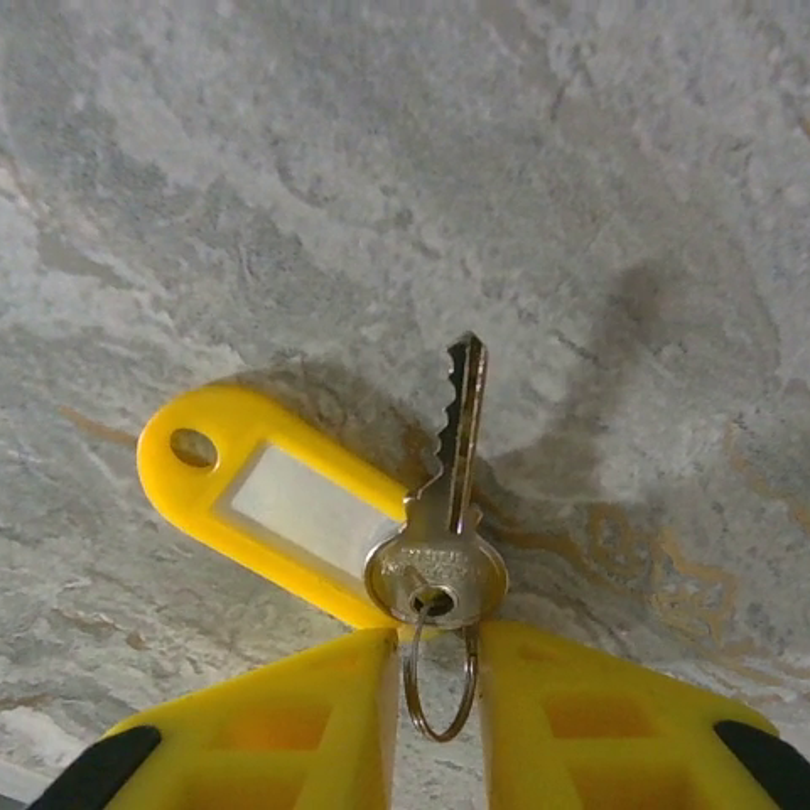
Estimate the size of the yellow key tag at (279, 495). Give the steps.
True span ≈ 3.2 cm
Edge pixels: (149, 422), (373, 547)
Span in the image = sqrt((373 - 149)^2 + (547 - 422)^2) = 257 px
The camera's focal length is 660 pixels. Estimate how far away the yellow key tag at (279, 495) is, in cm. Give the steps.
Depth = focal length * true span / span in the image = 660 * 3.2 / 257 = 8.2 cm
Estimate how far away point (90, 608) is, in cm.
9.1
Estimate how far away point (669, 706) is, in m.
0.067
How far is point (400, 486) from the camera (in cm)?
8.3
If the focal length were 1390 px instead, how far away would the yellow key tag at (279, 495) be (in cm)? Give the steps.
Depth = focal length * true span / span in the image = 1390 * 3.2 / 257 = 17.3 cm
